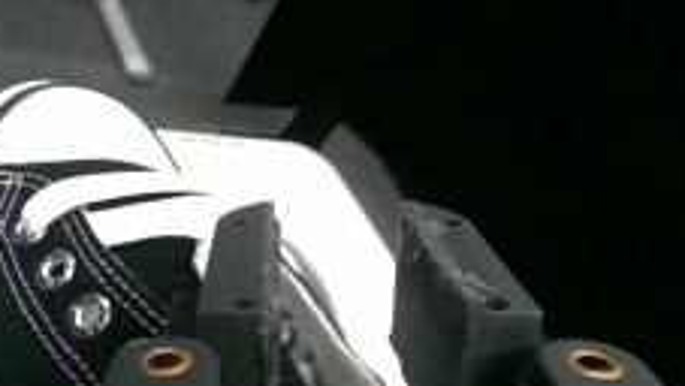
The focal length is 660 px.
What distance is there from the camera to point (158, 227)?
0.15 meters

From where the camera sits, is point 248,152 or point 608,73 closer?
point 248,152

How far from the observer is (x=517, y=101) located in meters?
1.41

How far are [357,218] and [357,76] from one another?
4.547 feet

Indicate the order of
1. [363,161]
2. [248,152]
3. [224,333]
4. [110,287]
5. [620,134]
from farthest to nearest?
[363,161]
[620,134]
[248,152]
[110,287]
[224,333]

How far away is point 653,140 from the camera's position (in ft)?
4.03

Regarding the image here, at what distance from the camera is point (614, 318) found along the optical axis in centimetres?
127.1

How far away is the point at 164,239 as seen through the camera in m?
0.15

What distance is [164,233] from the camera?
0.15 metres

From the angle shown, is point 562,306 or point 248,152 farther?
point 562,306

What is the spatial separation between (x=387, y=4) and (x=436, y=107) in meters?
0.27

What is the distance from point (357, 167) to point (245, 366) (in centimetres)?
164.9

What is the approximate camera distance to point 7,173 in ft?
0.53

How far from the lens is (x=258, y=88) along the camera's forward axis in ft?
5.79

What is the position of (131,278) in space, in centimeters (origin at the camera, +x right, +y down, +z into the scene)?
(-4.3, 1.7, 12.8)

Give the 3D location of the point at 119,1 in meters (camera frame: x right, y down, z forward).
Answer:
(-0.704, -0.603, 2.012)

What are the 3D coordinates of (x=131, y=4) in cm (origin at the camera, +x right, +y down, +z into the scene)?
(-67.7, -60.3, 204.7)

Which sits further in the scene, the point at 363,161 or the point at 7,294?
the point at 363,161

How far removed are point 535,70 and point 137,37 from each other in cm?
117.2

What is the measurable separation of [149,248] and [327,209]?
0.16 m

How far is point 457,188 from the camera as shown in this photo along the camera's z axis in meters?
1.52

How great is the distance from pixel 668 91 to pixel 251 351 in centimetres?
128.8

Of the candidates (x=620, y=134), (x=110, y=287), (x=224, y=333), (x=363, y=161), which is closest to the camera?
(x=224, y=333)
